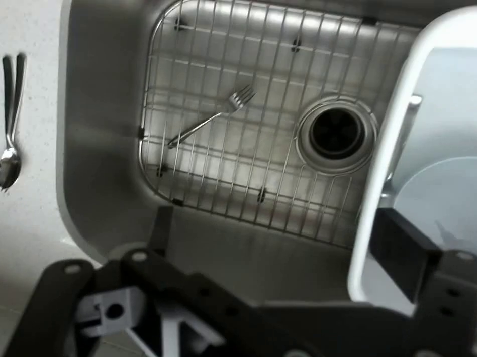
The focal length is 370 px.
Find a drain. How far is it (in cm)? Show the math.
Pixel: (335, 134)
Edges: (322, 172), (349, 97)
Size in pixels = √((349 − 322)² + (172 − 97)²) = 80 px
Physical size ≈ 12.8 cm
Distance from the camera = focal length × physical size / size in pixels = 370 × 12.8 / 80 = 59.2 cm
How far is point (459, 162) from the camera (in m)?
0.503
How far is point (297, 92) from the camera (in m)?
0.590
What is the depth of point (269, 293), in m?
0.505
